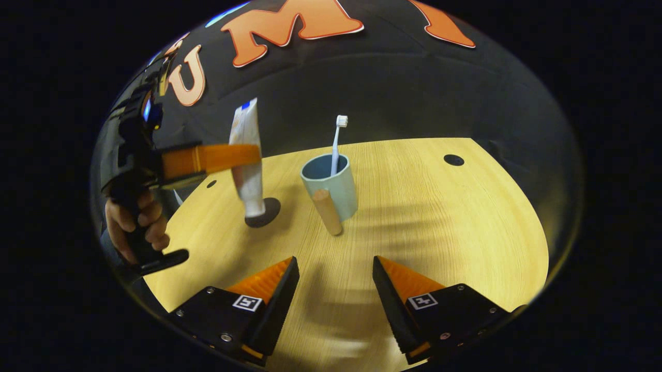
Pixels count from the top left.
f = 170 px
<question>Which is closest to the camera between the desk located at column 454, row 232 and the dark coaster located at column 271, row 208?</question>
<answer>desk</answer>
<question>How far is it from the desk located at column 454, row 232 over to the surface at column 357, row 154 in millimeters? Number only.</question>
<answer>312</answer>
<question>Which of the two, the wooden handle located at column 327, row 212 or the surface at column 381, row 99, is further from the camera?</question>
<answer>surface at column 381, row 99</answer>
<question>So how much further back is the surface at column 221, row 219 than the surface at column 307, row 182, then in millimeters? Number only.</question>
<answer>133</answer>
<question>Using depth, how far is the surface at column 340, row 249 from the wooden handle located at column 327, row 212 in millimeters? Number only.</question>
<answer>74</answer>
